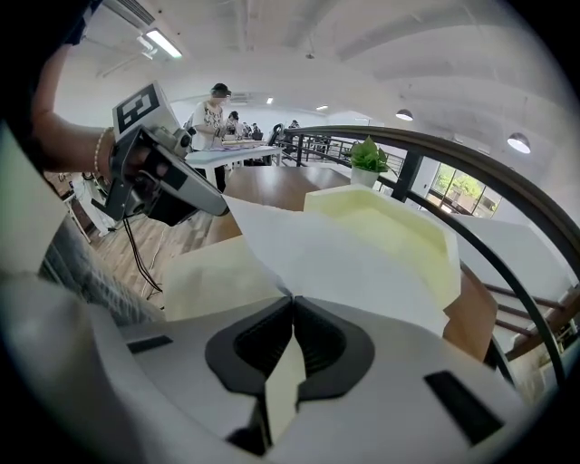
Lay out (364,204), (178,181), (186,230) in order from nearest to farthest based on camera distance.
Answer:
(178,181)
(364,204)
(186,230)

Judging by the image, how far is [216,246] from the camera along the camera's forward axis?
21.4cm

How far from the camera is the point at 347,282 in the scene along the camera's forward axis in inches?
6.78

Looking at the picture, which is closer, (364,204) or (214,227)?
(214,227)

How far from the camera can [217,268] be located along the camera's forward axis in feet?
0.591

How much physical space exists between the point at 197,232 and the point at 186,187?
151.4 cm

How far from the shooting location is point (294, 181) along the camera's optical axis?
1.735 feet

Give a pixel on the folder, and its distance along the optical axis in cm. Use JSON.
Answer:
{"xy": [389, 227], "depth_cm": 30.3}

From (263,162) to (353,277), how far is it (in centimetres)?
260.3

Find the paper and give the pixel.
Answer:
[335, 264]

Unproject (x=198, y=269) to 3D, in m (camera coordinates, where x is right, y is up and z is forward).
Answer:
(-0.135, -0.056, 0.174)

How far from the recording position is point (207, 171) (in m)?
0.877

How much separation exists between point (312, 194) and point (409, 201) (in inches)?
18.80

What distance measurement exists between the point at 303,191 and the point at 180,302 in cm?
42.8

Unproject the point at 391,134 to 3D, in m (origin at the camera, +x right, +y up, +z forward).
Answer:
(0.416, 0.404, 0.428)

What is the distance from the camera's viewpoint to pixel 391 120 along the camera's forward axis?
3105 mm

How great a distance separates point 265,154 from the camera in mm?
1404

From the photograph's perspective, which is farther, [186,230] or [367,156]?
[186,230]

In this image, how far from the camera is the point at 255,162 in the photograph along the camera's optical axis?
2.278 m
